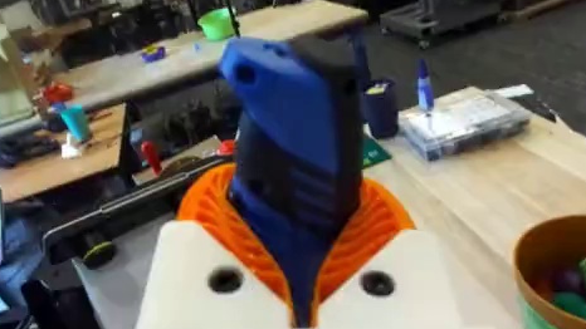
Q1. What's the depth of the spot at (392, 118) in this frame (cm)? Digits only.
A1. 87.3

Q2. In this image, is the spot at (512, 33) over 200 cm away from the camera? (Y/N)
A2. Y

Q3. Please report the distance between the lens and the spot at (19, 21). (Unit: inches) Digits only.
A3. 181.7

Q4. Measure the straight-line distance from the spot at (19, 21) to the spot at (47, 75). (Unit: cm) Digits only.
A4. 267.2

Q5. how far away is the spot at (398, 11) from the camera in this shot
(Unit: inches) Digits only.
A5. 175.6

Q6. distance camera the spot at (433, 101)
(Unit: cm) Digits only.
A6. 92.4

